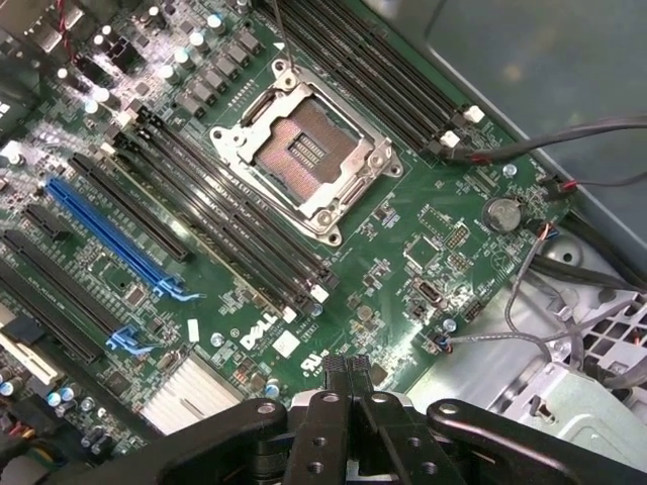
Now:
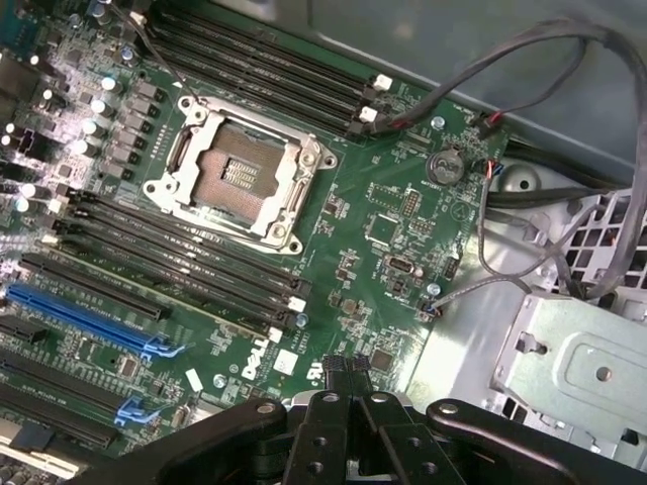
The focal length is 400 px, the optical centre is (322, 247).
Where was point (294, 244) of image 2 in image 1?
[334, 235]
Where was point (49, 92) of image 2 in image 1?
[155, 9]
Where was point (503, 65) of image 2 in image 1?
[599, 138]
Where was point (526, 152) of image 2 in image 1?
[579, 227]
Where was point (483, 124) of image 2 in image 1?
[554, 187]
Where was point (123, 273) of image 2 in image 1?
[166, 205]
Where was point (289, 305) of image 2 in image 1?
[312, 292]
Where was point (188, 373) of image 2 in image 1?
[190, 322]
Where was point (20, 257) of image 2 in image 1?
[72, 155]
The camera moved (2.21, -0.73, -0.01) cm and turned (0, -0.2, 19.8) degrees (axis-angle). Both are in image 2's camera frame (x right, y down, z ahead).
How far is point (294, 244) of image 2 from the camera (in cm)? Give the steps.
Same point in image 1: (334, 235)
Lens distortion: small
Corrected for the turn = (334, 235) rotated by (0, 0.2, -19.8) degrees = (331, 231)
Disparity in x = 331 - 294 = 37 px
Pixels from centre = 331 - 322 = 9 px
Depth = (focal length * move right - pixels from centre * move ahead) / disparity = (400 * 2.21 - 9 * (-0.01)) / 37 = (884 - (-0.09)) / 37 = 884.09 / 37 = 23.9 cm
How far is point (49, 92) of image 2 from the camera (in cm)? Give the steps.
Same point in image 1: (155, 9)
Lens distortion: small
Corrected for the turn = (155, 9) rotated by (0, 0.2, -19.8) degrees = (86, 80)
Disparity in x = 86 - 49 = 37 px
Pixels from centre = 86 - 322 = -236 px
Depth = (focal length * move right - pixels from centre * move ahead) / disparity = (400 * 2.21 - (-236) * (-0.01)) / 37 = (884 - 2.36) / 37 = 881.64 / 37 = 23.8 cm
